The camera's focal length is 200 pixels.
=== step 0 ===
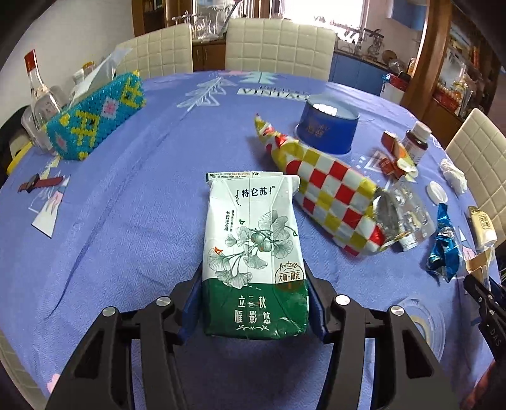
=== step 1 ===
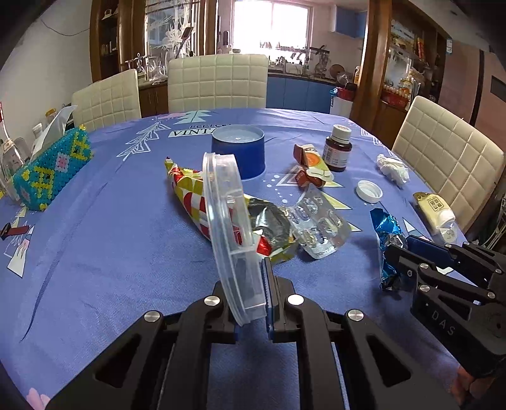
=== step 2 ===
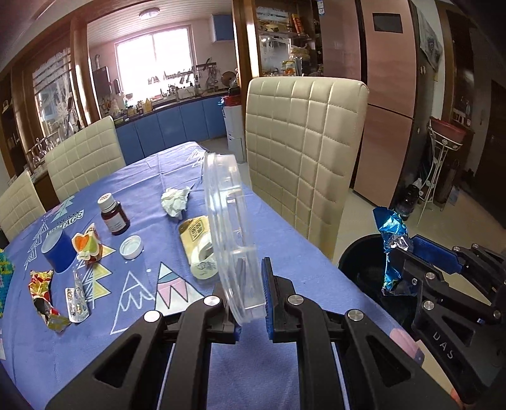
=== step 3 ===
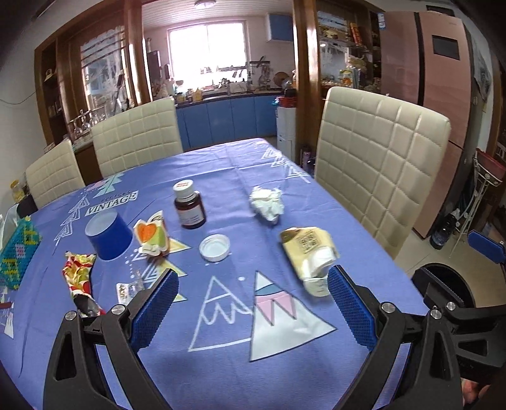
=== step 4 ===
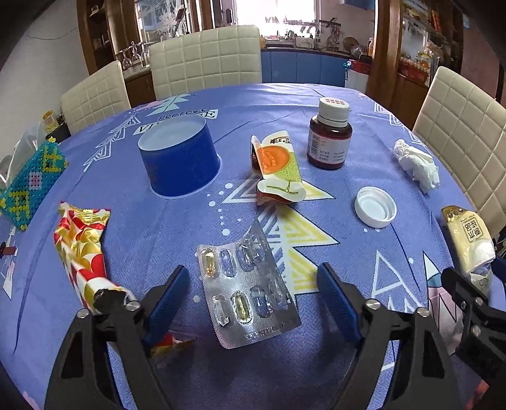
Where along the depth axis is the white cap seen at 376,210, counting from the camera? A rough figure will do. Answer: About 14 centimetres
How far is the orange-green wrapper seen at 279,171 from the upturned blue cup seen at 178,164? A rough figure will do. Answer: About 9 centimetres
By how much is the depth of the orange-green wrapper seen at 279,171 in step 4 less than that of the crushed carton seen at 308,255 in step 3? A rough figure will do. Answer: 7 centimetres
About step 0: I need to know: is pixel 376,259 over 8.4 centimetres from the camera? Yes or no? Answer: Yes
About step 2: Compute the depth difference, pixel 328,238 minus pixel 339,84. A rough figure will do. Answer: About 19 centimetres
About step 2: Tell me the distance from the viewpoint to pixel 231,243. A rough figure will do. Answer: About 8 centimetres
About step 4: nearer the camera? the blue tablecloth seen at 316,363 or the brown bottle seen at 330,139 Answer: The blue tablecloth
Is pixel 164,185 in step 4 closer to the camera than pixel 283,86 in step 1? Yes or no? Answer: Yes
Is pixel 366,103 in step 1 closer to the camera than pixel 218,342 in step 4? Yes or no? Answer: No
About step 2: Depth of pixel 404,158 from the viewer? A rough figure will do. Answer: About 99 centimetres
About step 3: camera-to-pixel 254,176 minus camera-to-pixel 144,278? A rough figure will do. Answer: About 19 centimetres
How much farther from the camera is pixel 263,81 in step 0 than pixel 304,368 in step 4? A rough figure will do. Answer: 31 centimetres
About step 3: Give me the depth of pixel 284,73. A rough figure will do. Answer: About 290 centimetres
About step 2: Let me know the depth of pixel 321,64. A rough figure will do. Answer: About 158 centimetres
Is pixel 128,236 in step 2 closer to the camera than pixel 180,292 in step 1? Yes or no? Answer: No
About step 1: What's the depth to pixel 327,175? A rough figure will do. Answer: About 22 centimetres
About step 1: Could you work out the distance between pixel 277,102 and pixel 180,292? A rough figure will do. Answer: About 321 centimetres
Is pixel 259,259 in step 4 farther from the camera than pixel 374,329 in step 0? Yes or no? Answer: Yes
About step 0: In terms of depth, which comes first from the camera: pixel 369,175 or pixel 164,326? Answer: Pixel 164,326
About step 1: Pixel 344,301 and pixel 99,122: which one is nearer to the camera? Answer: Pixel 344,301
